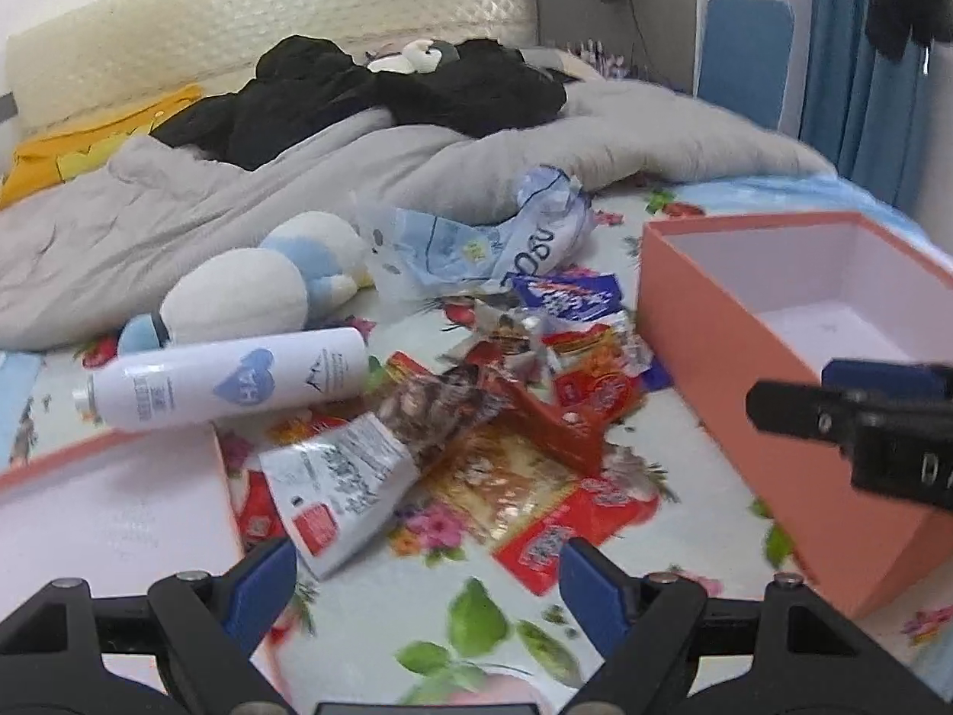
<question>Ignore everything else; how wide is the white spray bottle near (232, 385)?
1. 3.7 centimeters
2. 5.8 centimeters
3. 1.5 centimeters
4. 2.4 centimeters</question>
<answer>2.</answer>
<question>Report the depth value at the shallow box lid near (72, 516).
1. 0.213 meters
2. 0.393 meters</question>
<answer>2.</answer>
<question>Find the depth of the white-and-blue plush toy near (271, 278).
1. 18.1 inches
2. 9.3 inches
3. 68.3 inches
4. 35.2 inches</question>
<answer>1.</answer>
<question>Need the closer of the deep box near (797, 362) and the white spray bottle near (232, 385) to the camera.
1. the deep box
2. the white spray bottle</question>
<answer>1.</answer>
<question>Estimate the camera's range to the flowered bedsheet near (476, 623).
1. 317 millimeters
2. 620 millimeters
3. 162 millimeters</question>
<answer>1.</answer>
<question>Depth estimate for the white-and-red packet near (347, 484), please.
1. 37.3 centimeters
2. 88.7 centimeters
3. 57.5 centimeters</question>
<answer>1.</answer>
